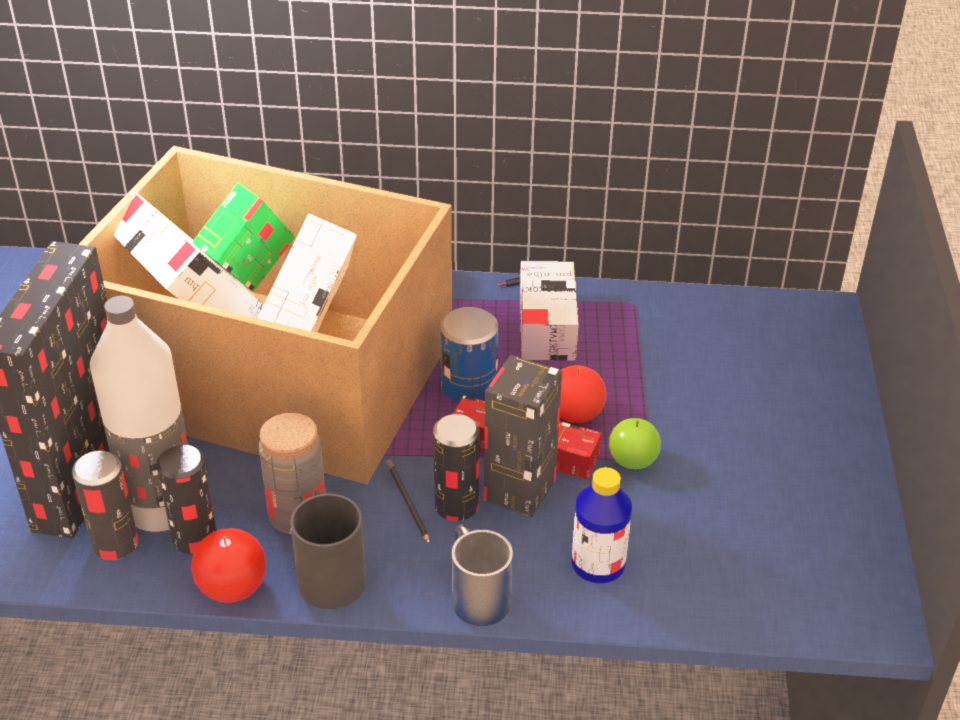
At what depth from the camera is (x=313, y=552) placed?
59.01 inches

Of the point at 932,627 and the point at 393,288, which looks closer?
the point at 932,627

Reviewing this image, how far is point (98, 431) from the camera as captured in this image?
1667 millimetres

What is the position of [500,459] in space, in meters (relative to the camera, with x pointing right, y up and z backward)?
(0.024, -0.117, -1.627)

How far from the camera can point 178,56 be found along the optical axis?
203.6cm

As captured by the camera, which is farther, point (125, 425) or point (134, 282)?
point (134, 282)

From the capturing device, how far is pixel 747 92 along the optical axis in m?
2.001

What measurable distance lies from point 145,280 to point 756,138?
0.907 metres

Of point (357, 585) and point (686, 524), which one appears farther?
point (686, 524)

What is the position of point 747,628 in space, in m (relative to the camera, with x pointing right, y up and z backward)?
(0.298, -0.299, -1.544)

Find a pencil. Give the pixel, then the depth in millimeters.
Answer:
[407, 500], 1676 millimeters

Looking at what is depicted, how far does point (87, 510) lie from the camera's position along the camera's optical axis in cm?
155.5

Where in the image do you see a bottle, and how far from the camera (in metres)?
(601, 529), 1.530 metres

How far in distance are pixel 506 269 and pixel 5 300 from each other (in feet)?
2.533

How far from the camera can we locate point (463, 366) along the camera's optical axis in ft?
5.792

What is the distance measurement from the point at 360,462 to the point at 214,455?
0.650 feet

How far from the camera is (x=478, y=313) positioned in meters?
1.780

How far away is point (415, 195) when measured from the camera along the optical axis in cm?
216.6

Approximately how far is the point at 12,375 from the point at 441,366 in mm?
556
